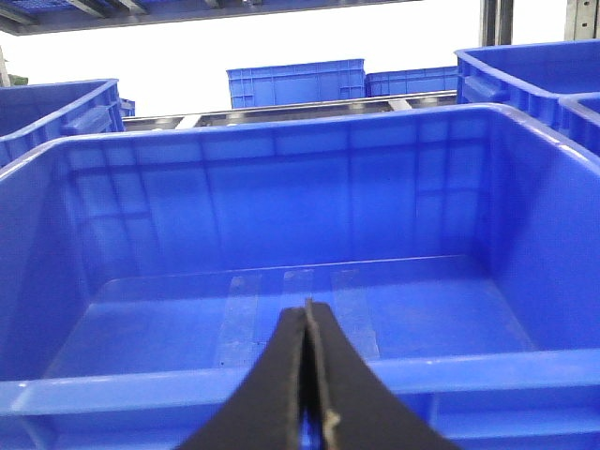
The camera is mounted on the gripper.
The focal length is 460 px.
Q: How far into the scene is the spot at pixel [546, 375], counting from the camera, in m? Digits only.
A: 0.152
Q: How far into the scene is the spot at pixel [172, 127], counting from the camera, in m? Digits only.
A: 1.099
Q: How far into the scene is the spot at pixel [501, 62], counting from the camera, in m? Digits only.
A: 0.731
Q: How far into the scene is the spot at pixel [187, 266], counting from the camera, in m? Digits only.
A: 0.497
Q: How far into the scene is the spot at pixel [579, 341], counting from the camera, in m? Digits only.
A: 0.310
Q: How far into the scene is the spot at pixel [412, 99], counting from the camera, in m? Digits only.
A: 1.111
